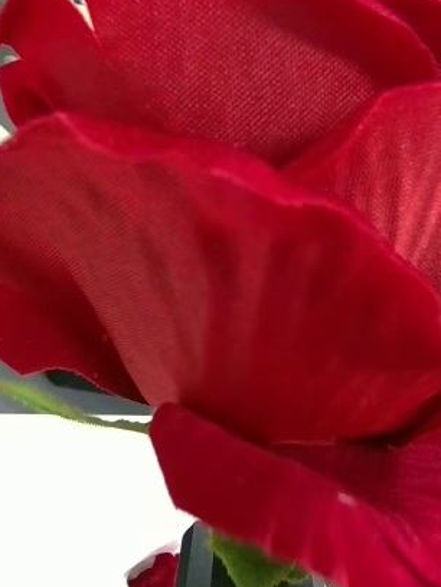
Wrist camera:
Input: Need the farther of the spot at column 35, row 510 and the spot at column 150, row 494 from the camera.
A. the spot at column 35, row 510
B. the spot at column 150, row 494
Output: B. the spot at column 150, row 494
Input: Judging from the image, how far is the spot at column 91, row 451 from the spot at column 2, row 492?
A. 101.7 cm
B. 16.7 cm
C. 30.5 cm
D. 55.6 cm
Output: B. 16.7 cm
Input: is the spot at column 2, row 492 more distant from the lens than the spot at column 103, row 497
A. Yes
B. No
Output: B. No
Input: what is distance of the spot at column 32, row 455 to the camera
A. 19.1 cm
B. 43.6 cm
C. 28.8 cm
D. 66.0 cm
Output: D. 66.0 cm
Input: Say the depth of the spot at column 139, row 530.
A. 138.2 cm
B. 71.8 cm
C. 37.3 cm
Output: B. 71.8 cm
